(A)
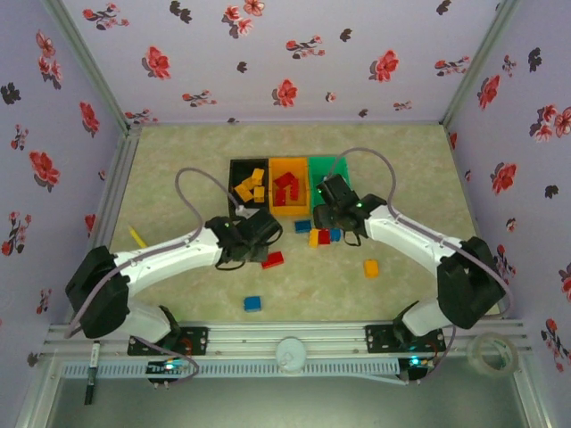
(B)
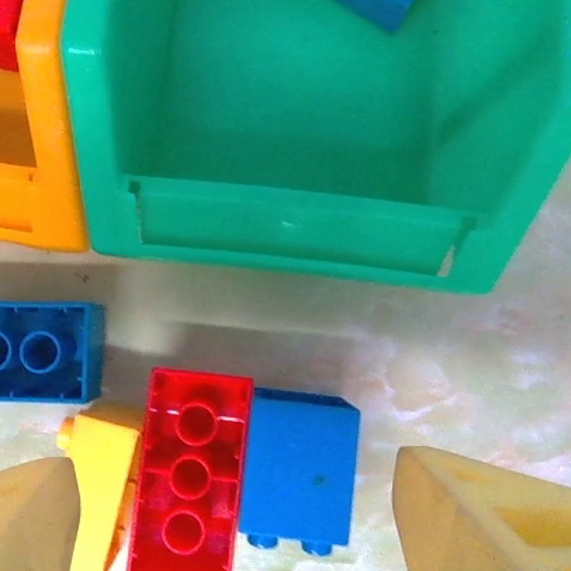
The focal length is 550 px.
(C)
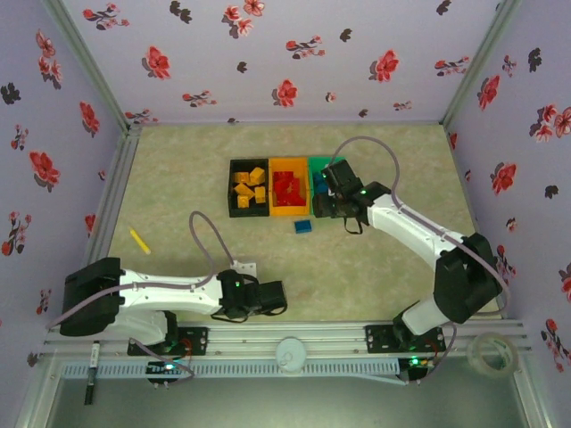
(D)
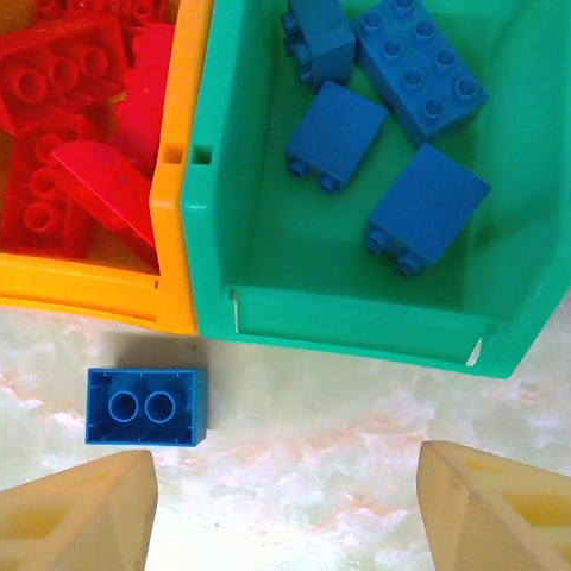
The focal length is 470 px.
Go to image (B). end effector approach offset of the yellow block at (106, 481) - 5 centimeters.
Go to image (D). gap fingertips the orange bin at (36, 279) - 14 centimeters.
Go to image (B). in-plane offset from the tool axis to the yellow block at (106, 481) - 4 centimeters left, 5 centimeters down.
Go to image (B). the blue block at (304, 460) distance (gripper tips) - 7 centimeters.
